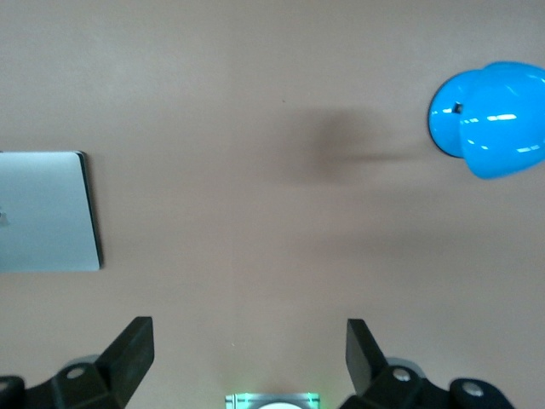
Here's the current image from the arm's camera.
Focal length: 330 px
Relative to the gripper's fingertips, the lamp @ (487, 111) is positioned 0.22 m to the right, 0.13 m up and 0.16 m forward.
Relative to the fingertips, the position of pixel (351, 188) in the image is higher.
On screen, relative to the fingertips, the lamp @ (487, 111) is higher.
